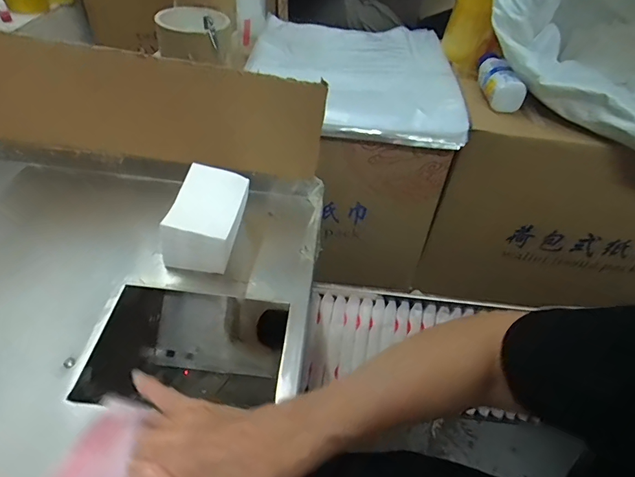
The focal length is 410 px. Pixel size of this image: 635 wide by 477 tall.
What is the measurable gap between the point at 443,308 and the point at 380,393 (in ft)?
0.607

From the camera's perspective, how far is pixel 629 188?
1.985 ft

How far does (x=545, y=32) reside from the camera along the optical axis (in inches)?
22.21

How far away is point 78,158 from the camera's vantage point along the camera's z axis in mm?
539

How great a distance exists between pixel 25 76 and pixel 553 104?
0.667 metres

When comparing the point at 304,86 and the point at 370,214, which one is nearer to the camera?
the point at 304,86

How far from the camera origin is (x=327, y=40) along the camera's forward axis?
75.3cm

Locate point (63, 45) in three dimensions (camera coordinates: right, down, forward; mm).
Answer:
(-271, -206, 443)

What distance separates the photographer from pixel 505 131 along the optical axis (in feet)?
1.926

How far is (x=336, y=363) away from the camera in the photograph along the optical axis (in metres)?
0.477

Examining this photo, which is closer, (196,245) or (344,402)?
(344,402)

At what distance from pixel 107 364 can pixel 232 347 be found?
5.99 inches

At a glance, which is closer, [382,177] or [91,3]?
[382,177]

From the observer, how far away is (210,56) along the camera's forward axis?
0.552 metres

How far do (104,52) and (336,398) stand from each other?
0.424m

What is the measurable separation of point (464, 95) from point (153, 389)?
58.1 cm

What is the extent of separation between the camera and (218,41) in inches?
21.93

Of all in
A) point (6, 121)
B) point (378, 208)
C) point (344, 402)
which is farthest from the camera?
point (378, 208)

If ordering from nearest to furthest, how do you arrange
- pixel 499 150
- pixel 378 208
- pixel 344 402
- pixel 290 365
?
pixel 344 402 → pixel 290 365 → pixel 499 150 → pixel 378 208

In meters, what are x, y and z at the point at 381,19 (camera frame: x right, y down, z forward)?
(0.237, -0.807, 1.531)

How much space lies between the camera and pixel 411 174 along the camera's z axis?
64.5 cm

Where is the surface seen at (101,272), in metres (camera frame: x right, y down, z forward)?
(-0.239, 0.038, 0.459)

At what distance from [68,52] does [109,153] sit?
127mm
